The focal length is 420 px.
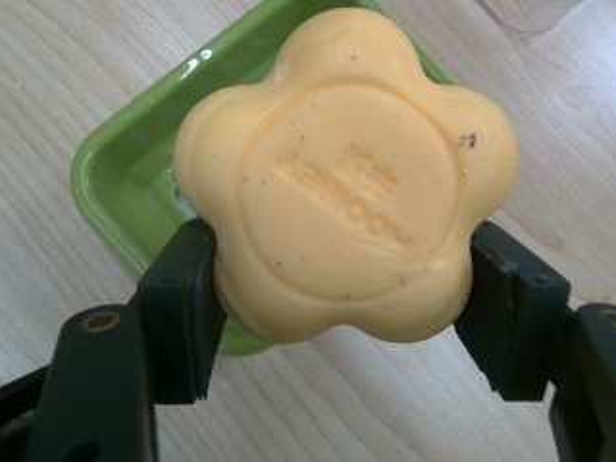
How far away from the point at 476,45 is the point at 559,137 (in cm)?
5.8

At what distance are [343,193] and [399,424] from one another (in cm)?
13.1

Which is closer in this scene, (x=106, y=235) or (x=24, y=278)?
(x=106, y=235)

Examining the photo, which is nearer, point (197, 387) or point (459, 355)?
point (197, 387)

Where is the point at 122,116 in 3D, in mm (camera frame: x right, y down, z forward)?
(-60, -37, 135)

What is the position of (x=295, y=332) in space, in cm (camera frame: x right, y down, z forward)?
(-0.2, 1.8, 7.3)

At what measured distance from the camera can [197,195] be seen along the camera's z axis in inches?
2.85

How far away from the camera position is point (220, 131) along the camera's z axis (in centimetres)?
6.9

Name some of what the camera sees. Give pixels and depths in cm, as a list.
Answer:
- orange flower-shaped soap (347, 178): 6.8 cm

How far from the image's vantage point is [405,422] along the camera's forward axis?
16.6 centimetres

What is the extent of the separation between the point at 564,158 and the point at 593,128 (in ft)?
0.071

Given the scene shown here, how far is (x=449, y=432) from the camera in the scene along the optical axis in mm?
166

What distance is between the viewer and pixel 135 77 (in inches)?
6.80

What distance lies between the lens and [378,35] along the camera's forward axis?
6.8 centimetres

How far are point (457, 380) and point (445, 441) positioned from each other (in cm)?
2.4

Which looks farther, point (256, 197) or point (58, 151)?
point (58, 151)

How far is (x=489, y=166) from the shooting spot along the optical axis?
6.8cm

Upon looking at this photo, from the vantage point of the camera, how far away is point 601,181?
19.1 cm
